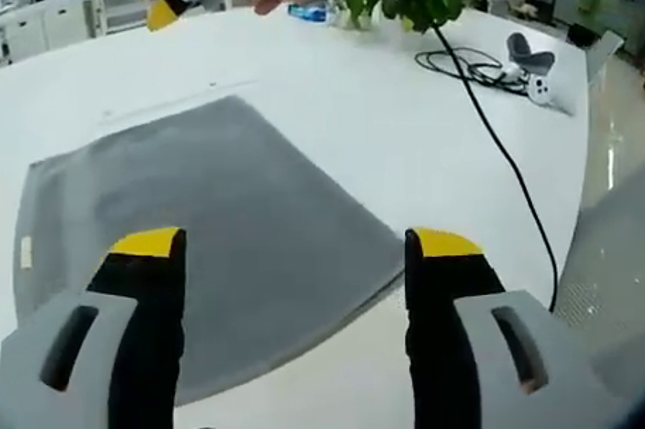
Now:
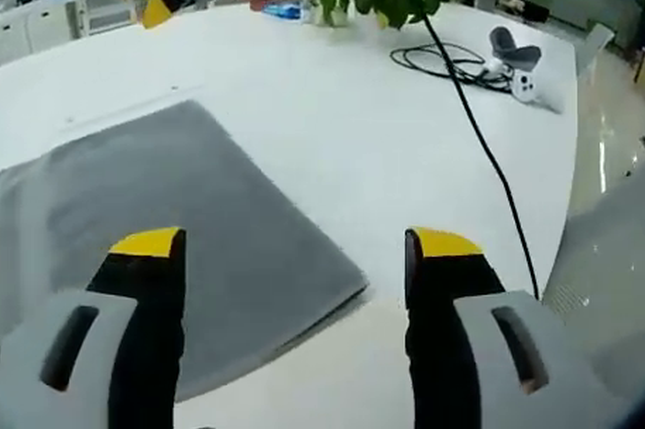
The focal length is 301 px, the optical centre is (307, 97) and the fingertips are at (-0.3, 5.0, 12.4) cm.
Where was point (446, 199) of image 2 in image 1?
[464, 199]
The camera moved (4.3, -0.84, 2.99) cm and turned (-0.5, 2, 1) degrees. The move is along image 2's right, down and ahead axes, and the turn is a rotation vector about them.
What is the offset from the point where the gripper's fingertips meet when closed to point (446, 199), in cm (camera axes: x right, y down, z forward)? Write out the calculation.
Match in image 1: (464, 199)
Lens distortion: too large to triangulate
Depth ≈ 29.5 cm
Right of the camera ≈ 15.5 cm
Down from the camera ≈ 11.3 cm
From the fingertips = (right, down, depth) − fingertips = (15.5, 11.3, 29.5) − (-0.3, 5.0, 12.4) = (15.8, 6.3, 17.1) cm
Between the fingers? no
